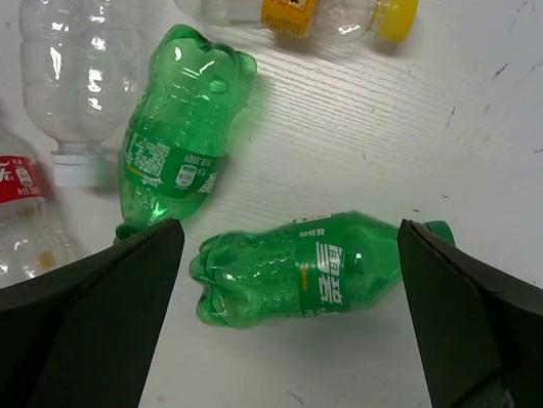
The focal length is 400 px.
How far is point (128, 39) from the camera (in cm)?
28.0
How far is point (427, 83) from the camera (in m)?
0.274
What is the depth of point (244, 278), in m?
0.235
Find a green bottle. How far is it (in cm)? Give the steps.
Position in the image: (328, 264)
Edges: (289, 224), (304, 316)
Span in the image = √((304 - 289)² + (316 - 224)²) = 93 px
Physical span ≈ 5.5 cm
Distance = focal length · physical span / span in the image = 400 · 5.5 / 93 = 23.7 cm
